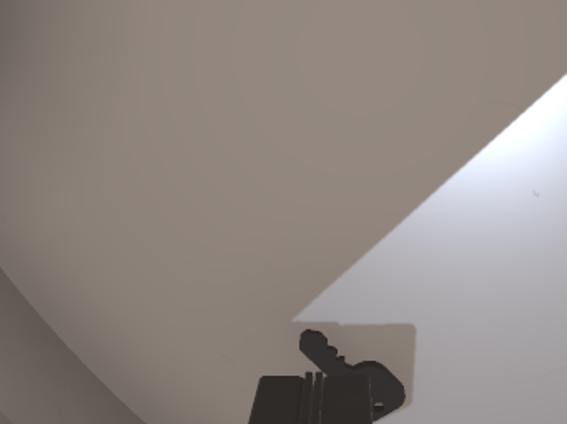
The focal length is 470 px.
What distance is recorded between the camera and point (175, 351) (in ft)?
0.46

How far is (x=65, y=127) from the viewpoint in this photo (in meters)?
0.12

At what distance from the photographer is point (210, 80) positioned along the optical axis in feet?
0.36

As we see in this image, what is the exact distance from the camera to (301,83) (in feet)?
0.35

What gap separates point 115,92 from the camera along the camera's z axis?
0.12 m

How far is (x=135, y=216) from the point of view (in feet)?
0.41

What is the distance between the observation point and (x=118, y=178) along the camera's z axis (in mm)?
124

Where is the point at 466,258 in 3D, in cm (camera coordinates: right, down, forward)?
(4.7, 1.2, 11.6)

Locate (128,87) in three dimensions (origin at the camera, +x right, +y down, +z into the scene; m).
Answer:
(-0.040, -0.032, 0.115)

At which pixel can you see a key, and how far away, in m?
(336, 364), 0.130 m

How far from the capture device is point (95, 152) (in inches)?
4.81

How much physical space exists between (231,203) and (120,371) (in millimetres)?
74

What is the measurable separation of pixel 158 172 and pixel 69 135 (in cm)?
2.9
